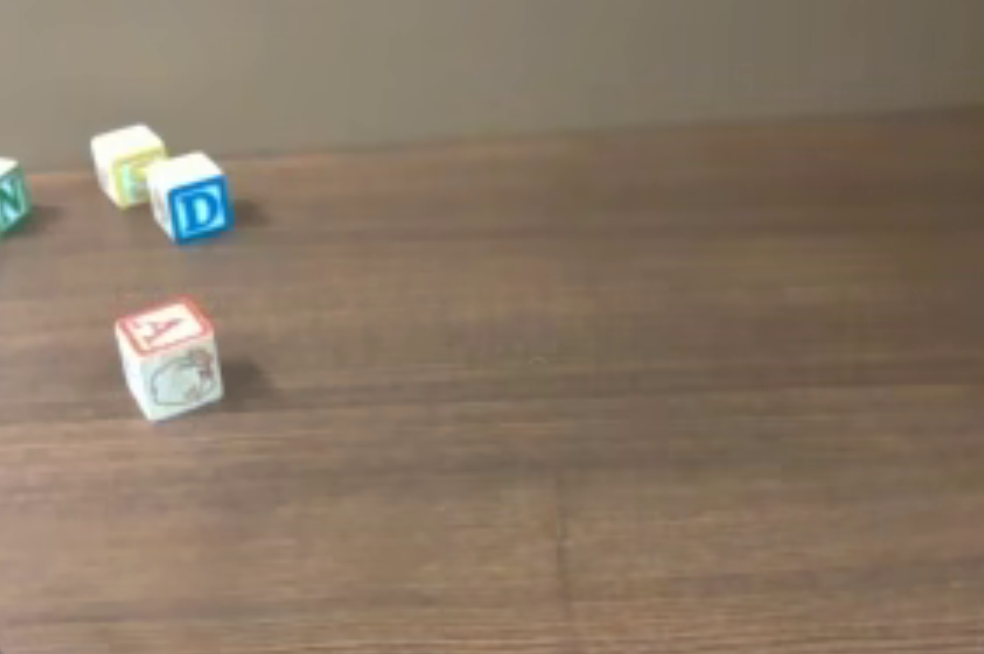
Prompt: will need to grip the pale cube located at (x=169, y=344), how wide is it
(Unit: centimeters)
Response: 3.4 cm

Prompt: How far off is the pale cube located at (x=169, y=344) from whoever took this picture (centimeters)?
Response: 41.9 cm

